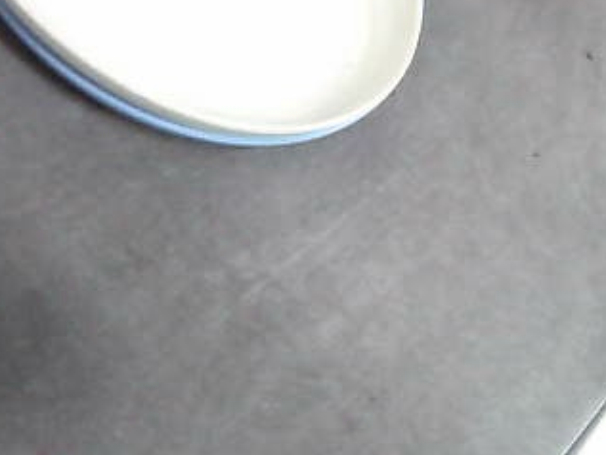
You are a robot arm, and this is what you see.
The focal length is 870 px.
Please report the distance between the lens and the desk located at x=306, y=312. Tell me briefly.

Looks like 350 mm.

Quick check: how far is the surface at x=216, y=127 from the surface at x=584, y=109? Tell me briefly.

Close to 219 mm.

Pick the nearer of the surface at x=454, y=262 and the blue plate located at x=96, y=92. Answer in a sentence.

That's the blue plate located at x=96, y=92.

